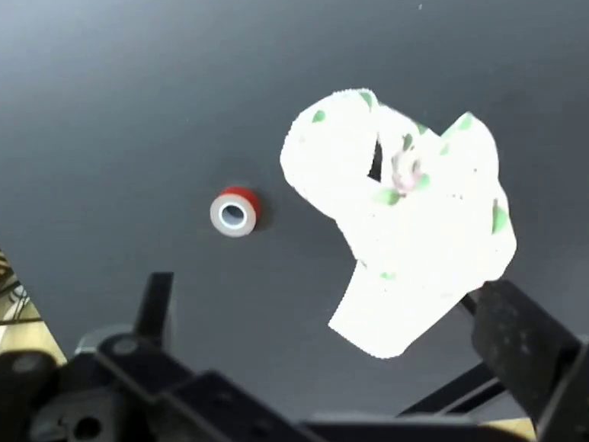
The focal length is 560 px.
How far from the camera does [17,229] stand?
0.70 m

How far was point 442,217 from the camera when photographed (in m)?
0.34

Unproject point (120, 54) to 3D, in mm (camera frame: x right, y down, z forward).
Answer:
(-184, -176, 576)

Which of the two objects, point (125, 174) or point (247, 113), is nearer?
point (247, 113)

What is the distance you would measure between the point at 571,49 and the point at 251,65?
0.28 metres

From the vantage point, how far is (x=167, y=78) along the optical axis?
0.58 meters

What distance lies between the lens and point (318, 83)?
561 mm

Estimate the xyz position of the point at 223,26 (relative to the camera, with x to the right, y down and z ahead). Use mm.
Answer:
(-71, -192, 550)

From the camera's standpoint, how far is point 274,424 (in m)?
0.09

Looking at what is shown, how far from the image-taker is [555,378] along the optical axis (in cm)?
13.2

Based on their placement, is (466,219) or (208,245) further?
(208,245)

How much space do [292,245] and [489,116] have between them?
241 mm

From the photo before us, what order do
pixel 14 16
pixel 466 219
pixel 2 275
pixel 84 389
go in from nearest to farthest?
pixel 84 389 → pixel 466 219 → pixel 14 16 → pixel 2 275

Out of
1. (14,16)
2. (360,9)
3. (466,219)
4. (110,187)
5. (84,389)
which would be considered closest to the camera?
(84,389)

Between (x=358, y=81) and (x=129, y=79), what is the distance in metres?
0.24

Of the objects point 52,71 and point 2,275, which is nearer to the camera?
point 52,71

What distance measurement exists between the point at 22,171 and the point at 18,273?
0.16m

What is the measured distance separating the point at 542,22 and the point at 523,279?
25.9cm

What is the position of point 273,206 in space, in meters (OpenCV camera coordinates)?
(-0.024, -0.016, 0.627)

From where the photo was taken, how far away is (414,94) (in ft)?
1.82

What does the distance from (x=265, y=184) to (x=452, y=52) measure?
0.736 ft

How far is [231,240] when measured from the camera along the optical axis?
0.65 metres

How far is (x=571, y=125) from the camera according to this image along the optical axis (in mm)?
549
